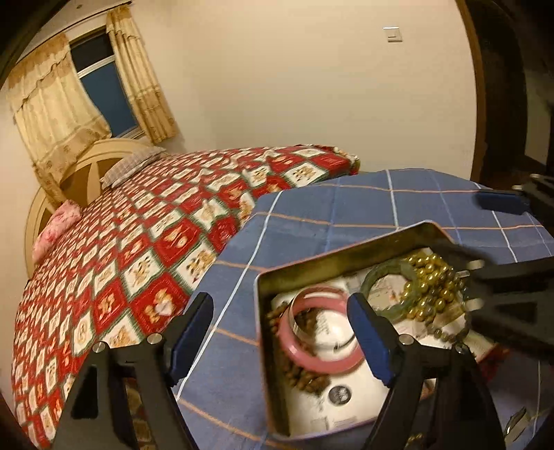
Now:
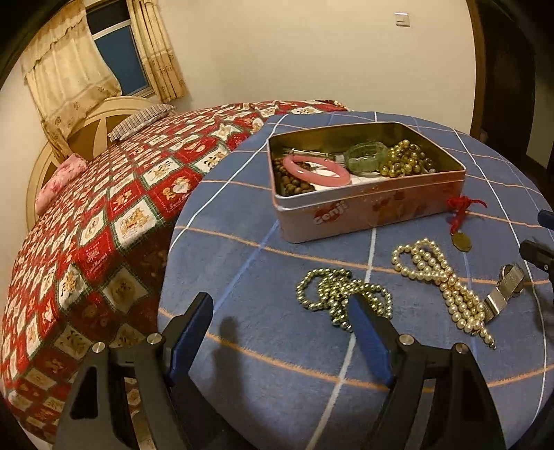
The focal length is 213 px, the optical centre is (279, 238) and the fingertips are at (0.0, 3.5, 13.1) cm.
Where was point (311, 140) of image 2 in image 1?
[316, 267]
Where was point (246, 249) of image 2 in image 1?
[246, 443]
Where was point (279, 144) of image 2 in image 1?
[272, 287]
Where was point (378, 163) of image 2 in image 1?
[404, 307]
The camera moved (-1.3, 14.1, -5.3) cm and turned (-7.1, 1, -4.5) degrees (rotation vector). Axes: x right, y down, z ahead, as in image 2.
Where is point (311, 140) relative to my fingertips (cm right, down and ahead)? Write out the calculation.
Match in image 1: (316, 267)
Lens distortion: too large to triangulate
Depth ~ 26.8 cm
Right of the camera ~ 4.5 cm
Down from the camera ~ -13.5 cm
From the fingertips = (right, down, depth) - fingertips = (4.5, -13.5, 26.8) - (0.0, 3.5, 13.1) = (4.5, -17.0, 13.7) cm
Would closing now pinch that exact spot? no
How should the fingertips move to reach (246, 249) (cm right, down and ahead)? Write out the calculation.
Match in image 1: (246, 443)
Lens distortion: too large to triangulate
Depth ~ 18.4 cm
Right of the camera = (x - centre x) * depth / focal length = (246 - 279) * 18.4 / 213 = -2.9 cm
Down from the camera = (y - centre y) * depth / focal length = (249 - 238) * 18.4 / 213 = 1.0 cm
From the fingertips = (right, down, depth) - fingertips = (-2.9, 1.0, 18.4) - (0.0, 3.5, 13.1) = (-2.9, -2.5, 5.3) cm
Would closing now pinch that exact spot? no
